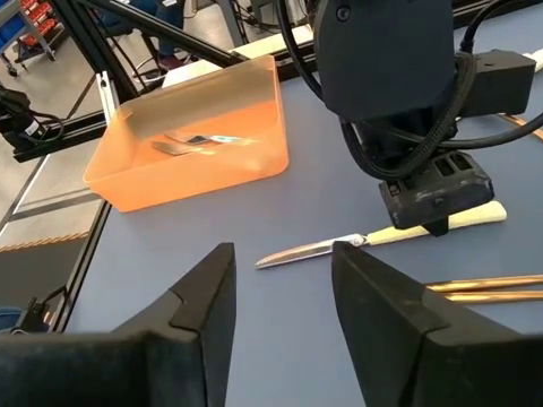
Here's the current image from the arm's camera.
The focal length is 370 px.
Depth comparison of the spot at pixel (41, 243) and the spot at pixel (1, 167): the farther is the spot at pixel (1, 167).
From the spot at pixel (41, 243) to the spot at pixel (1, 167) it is 1.2 m.
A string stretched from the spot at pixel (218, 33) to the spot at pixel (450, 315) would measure 3.3 m.
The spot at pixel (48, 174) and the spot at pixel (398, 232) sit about 2.6 m from each other.
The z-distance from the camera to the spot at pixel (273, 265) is 0.3 m.
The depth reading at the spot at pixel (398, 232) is 0.3 m.
